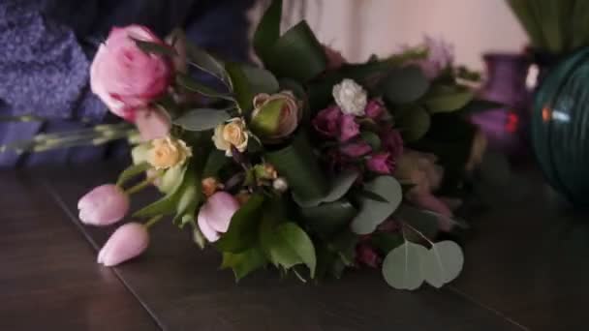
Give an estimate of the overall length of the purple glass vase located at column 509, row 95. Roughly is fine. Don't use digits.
Thirteen centimetres
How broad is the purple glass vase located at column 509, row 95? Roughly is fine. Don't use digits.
Eight centimetres
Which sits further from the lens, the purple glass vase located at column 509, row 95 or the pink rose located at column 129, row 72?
The purple glass vase
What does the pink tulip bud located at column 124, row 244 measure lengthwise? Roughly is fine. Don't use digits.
Five centimetres
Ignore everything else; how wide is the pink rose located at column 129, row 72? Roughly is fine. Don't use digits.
Eight centimetres
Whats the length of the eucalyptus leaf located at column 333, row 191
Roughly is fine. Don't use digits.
Five centimetres
